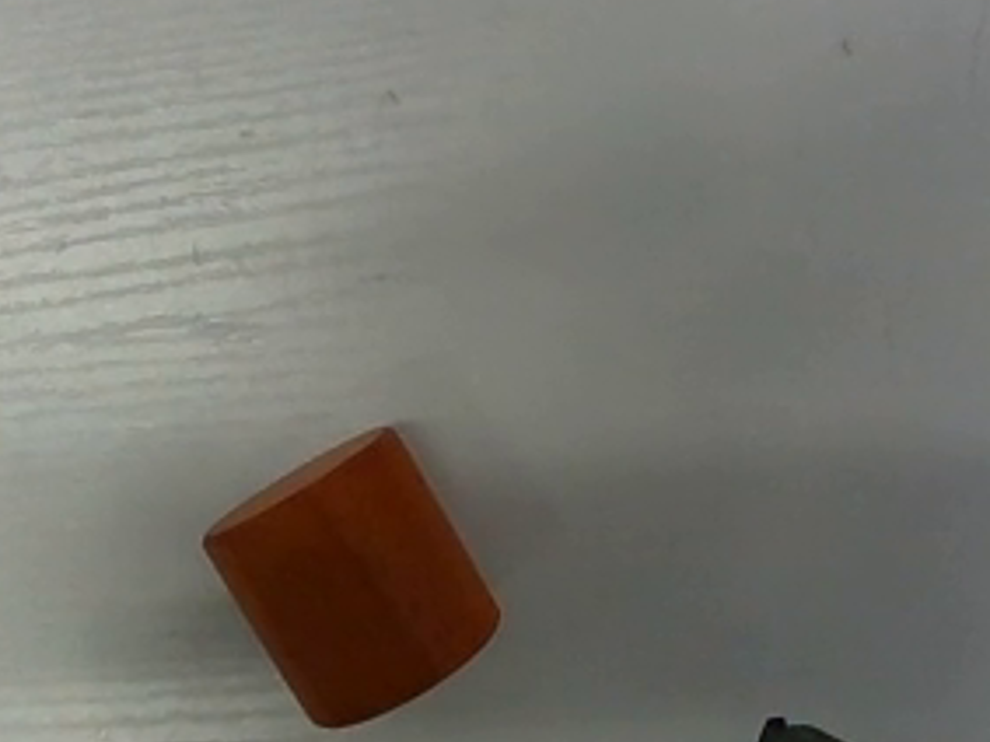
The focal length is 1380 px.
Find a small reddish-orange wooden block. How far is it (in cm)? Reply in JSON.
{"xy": [358, 586], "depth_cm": 16.9}
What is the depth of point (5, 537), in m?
0.20
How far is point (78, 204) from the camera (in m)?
0.19
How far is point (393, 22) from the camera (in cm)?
18.1
